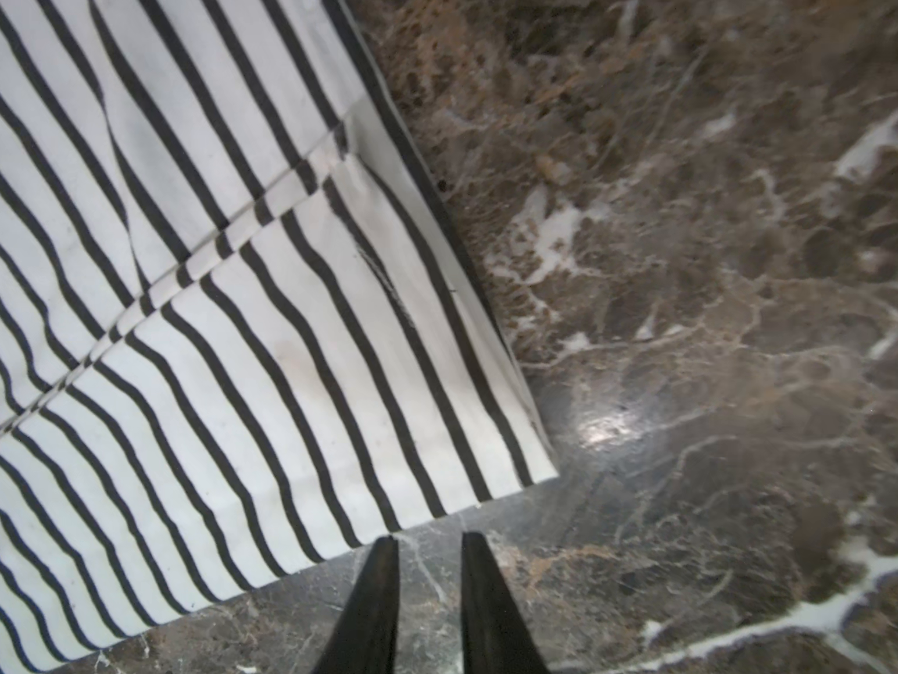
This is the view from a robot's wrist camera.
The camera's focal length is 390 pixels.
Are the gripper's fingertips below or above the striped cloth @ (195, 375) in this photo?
below
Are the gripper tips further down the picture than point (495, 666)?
no
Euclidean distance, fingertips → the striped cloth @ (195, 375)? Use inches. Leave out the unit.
4.6
